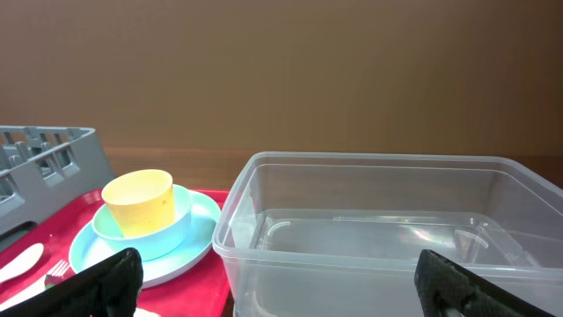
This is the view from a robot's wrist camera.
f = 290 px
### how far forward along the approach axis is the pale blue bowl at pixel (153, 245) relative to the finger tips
The pale blue bowl at pixel (153, 245) lies ahead of the gripper tips, along the gripper axis, by 175mm.

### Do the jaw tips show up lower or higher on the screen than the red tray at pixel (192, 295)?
The jaw tips are higher in the image.

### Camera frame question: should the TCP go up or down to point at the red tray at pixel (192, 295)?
In the wrist camera frame, the gripper points at the red tray at pixel (192, 295) by going down.

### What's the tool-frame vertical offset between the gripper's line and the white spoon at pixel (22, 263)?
In the end effector frame, the vertical misalignment between the approach axis and the white spoon at pixel (22, 263) is 187mm down.

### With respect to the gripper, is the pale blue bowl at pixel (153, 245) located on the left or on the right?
Relative to the gripper, the pale blue bowl at pixel (153, 245) is on the left.

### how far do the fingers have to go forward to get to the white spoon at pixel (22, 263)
Only counting the approach direction, the white spoon at pixel (22, 263) is forward of the fingertip plane by 183mm.

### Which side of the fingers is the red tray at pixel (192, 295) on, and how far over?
Measured left/right from the fingertips, the red tray at pixel (192, 295) sits 93mm left.

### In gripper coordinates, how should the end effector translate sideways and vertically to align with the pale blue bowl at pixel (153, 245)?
The alignment correction needed for the pale blue bowl at pixel (153, 245) in the tool frame is 141mm left and 150mm down.

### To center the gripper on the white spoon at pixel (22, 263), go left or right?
Relative to the end effector, the white spoon at pixel (22, 263) falls on the left.

